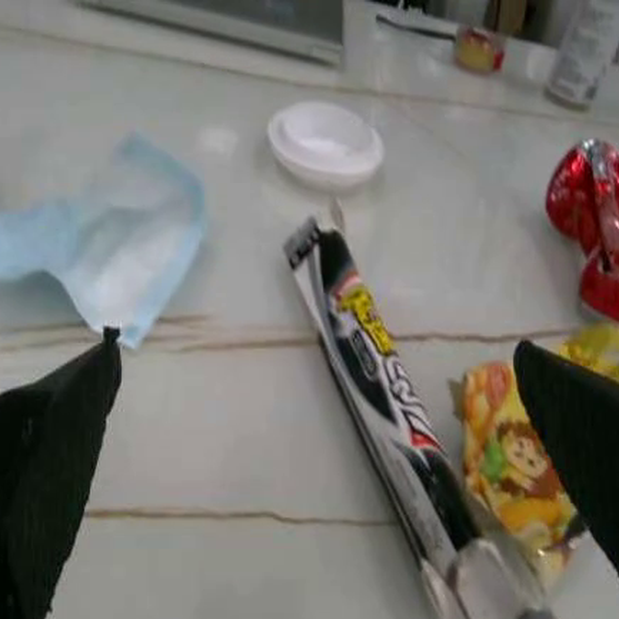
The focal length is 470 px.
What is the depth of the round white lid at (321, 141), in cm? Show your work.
True size ~ 9.2 cm
Endpoints: (282, 108), (367, 180)
Apparent size = sqrt((367 - 282)**2 + (180 - 108)**2) = 111 px
Distance from the camera = focal length * true size / apparent size = 470 * 9.2 / 111 = 39.0 cm
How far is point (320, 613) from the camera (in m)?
0.180
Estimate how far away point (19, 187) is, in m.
0.309
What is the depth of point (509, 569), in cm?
16.6
